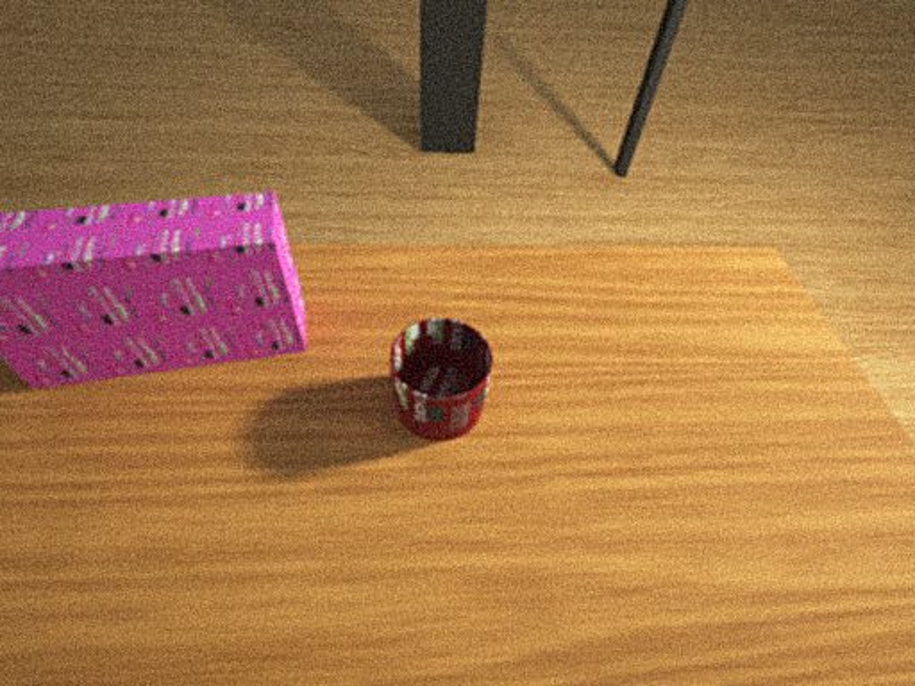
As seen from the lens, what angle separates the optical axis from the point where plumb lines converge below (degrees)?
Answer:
about 40 deg
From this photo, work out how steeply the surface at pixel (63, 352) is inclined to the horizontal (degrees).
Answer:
about 90 deg
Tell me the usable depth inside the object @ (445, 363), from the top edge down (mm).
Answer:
about 59 millimeters
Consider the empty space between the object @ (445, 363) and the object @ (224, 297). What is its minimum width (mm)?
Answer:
about 89 millimeters
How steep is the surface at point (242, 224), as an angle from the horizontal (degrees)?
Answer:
about 0 deg
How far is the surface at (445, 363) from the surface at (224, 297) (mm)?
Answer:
about 178 millimeters
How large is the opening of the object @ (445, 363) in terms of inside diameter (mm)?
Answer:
about 72 millimeters
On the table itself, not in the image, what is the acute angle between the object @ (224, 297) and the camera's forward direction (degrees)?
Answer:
about 73 deg
